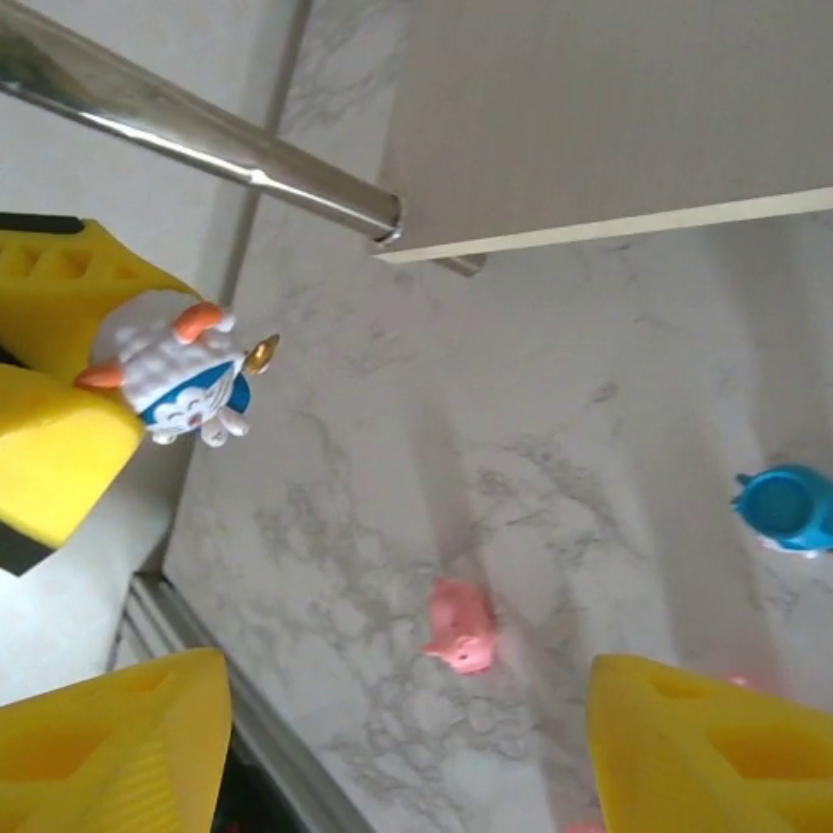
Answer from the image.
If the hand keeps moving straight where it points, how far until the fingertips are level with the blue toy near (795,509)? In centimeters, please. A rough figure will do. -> 11 centimeters
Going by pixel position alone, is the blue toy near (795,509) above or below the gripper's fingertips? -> Above
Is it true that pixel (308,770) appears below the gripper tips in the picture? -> Yes
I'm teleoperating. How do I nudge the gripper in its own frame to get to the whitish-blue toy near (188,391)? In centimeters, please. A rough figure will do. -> 4 centimeters left, 2 centimeters up, 6 centimeters forward
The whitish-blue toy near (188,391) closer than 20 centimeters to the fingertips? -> Yes
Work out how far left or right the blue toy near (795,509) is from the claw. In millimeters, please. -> 119 millimeters right
